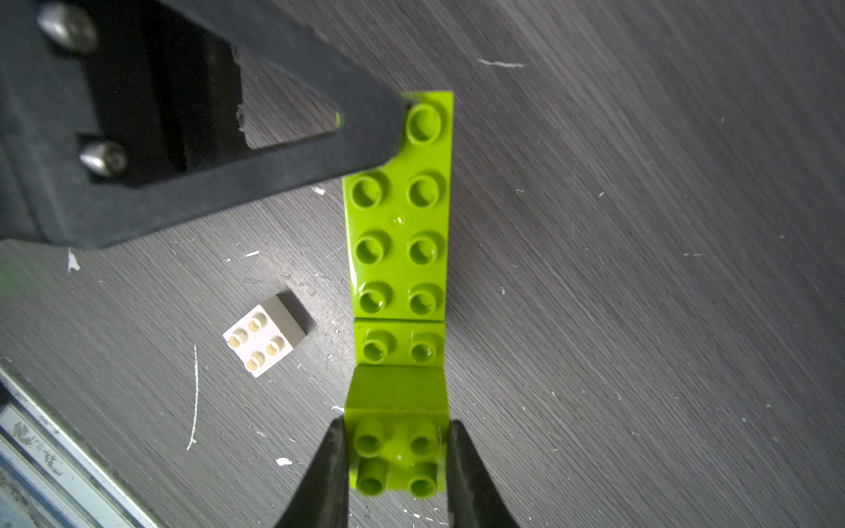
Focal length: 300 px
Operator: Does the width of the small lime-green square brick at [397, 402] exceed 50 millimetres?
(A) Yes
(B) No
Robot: (B)
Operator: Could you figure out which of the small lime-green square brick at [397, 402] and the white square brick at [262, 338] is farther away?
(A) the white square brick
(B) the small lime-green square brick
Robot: (A)
